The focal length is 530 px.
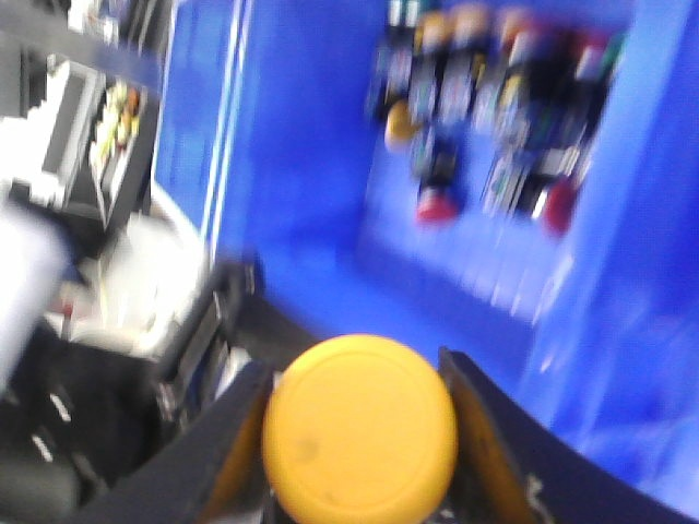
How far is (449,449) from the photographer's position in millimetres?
93

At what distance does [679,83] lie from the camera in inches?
6.19

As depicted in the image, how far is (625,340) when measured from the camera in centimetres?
18.8

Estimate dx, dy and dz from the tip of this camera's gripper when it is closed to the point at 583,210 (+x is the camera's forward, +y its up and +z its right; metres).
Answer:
(0.053, 0.045, 0.072)

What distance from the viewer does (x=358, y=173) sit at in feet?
1.868

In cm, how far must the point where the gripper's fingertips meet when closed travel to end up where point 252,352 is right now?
8.8

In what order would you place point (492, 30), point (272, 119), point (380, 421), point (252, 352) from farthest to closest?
point (272, 119)
point (492, 30)
point (252, 352)
point (380, 421)

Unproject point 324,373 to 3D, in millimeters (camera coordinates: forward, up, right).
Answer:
(99, -23, -5)

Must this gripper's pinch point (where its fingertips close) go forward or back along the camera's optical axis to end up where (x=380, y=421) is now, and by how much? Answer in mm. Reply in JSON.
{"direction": "back", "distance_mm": 22}

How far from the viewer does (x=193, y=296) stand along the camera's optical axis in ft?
0.633

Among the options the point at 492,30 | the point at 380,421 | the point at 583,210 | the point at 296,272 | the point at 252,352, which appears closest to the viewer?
the point at 380,421

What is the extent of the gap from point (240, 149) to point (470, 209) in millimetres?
226

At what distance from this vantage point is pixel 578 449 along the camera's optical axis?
0.631 ft

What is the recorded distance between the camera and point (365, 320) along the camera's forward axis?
1.562 feet

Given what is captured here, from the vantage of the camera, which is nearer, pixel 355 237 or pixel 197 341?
pixel 197 341

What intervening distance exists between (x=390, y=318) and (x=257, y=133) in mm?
217

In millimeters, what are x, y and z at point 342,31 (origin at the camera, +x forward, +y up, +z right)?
(520, 212, -11)

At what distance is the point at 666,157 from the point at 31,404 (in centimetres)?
21.6

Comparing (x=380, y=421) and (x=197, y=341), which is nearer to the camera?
(x=380, y=421)

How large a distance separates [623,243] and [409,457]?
0.373ft

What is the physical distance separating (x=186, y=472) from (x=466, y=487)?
50mm

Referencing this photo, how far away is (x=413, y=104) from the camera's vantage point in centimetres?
48.2

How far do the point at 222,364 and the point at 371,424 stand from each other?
4.68 inches

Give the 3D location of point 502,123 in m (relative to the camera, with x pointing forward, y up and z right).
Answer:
(0.372, 0.088, 0.103)

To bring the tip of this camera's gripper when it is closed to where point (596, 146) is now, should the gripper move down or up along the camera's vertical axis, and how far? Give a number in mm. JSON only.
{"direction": "up", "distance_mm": 64}

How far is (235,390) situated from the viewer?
98 mm

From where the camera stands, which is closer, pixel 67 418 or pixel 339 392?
pixel 339 392
